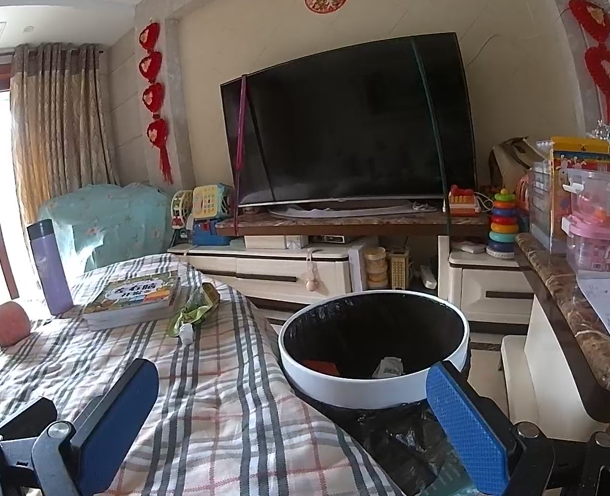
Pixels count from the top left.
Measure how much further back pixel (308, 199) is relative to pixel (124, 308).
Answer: 1.1 m
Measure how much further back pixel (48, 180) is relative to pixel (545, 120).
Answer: 0.9 m
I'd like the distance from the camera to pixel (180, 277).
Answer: 0.6 m
